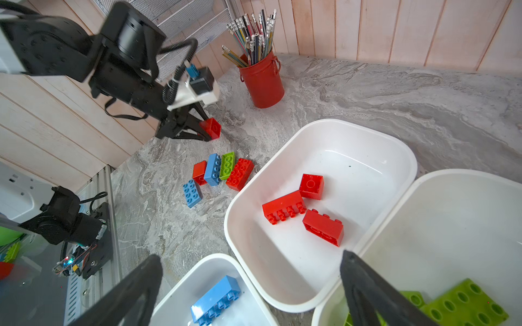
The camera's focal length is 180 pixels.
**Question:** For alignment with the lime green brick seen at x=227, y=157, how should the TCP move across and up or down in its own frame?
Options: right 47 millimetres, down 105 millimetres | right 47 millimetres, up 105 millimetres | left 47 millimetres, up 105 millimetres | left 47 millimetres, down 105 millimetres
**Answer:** left 47 millimetres, down 105 millimetres

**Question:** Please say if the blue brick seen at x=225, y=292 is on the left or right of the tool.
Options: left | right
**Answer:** left

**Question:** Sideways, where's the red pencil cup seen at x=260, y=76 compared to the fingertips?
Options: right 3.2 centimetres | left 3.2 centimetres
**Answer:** right 3.2 centimetres

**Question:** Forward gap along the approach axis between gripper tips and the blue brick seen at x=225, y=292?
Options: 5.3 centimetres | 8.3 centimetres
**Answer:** 8.3 centimetres

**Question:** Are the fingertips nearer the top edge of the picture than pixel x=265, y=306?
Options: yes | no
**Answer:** yes

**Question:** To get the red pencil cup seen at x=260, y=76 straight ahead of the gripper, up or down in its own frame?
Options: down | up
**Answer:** up

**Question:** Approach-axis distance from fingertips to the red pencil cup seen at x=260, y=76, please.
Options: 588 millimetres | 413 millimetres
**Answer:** 413 millimetres

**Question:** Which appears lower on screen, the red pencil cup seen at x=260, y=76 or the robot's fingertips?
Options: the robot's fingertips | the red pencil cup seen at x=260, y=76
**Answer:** the robot's fingertips

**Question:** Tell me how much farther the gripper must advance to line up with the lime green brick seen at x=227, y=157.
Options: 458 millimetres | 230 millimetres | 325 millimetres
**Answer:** 325 millimetres

